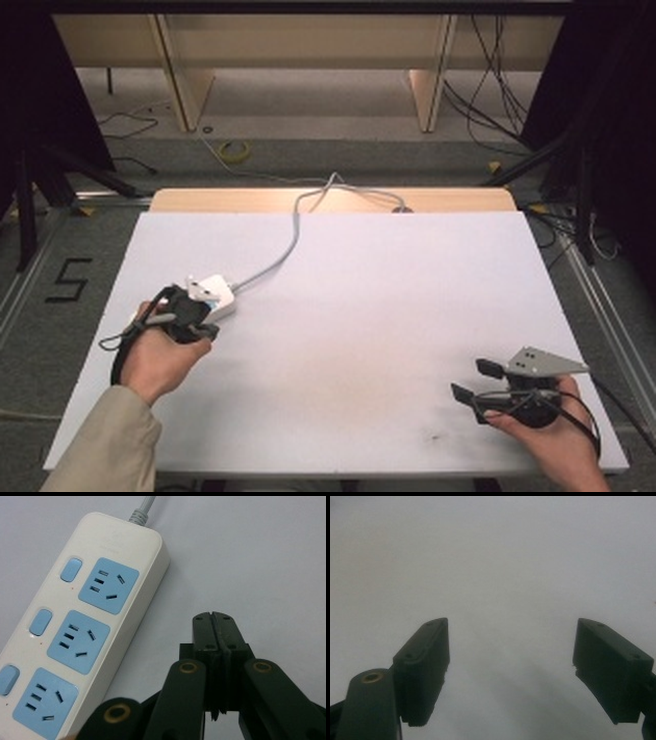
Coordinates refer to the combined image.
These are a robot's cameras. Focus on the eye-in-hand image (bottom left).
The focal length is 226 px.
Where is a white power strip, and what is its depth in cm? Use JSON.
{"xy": [70, 619], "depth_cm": 15.2}
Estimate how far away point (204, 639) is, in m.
0.089
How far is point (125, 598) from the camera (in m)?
0.151
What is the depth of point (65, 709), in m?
0.137
